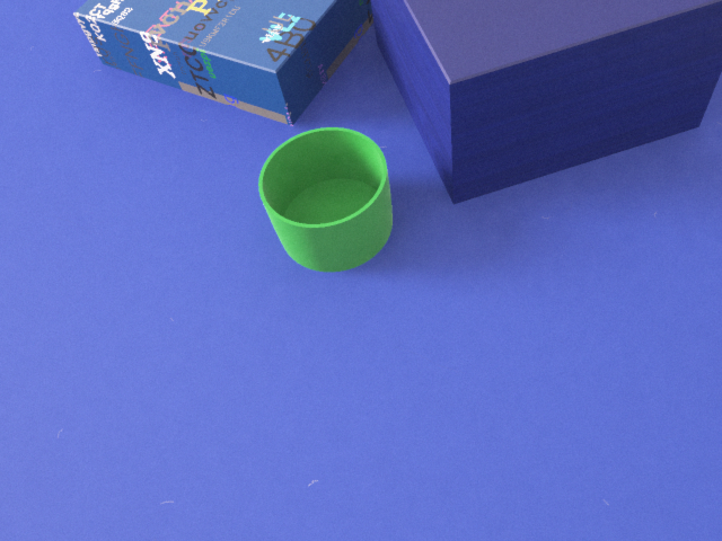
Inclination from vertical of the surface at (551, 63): 0°
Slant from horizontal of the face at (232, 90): 90°
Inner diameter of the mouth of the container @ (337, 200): 5.1 centimetres
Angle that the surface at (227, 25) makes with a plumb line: 90°
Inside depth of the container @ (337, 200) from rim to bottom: 3.1 centimetres
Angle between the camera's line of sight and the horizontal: 56°
